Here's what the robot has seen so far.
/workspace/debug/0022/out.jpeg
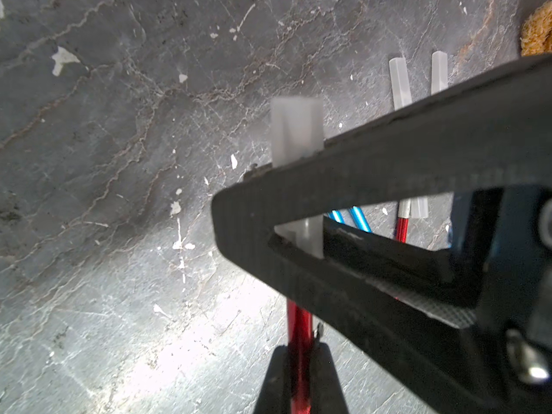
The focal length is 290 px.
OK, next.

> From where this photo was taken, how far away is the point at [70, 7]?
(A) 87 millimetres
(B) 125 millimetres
B
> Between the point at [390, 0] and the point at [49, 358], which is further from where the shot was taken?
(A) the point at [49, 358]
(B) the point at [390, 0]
B
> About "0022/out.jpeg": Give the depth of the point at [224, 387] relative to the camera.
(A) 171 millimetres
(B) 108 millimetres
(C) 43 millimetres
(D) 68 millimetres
A
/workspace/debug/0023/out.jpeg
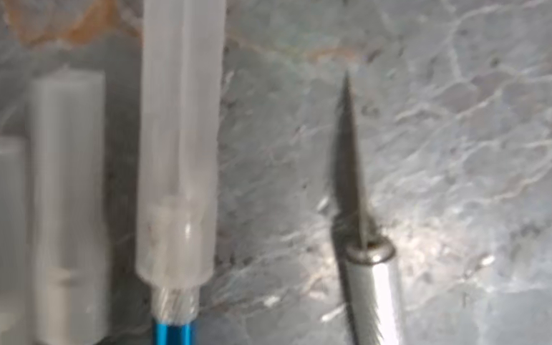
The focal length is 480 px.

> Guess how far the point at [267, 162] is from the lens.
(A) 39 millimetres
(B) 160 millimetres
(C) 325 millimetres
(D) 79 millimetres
D
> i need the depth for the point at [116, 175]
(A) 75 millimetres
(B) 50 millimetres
A
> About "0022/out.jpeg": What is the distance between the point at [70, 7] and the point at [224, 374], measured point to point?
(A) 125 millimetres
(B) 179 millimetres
B
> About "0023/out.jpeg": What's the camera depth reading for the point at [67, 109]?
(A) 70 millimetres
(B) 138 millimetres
A
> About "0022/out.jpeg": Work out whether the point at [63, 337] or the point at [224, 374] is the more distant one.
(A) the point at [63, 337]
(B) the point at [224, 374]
B
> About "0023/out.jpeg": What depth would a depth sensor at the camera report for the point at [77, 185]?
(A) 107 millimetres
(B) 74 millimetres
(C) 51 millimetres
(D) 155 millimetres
B
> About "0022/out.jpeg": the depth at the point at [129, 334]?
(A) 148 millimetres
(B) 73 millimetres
A
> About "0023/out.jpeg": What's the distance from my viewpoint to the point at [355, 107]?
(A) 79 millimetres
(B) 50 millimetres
A
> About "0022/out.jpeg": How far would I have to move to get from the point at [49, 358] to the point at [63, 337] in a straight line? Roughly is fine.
9 millimetres.
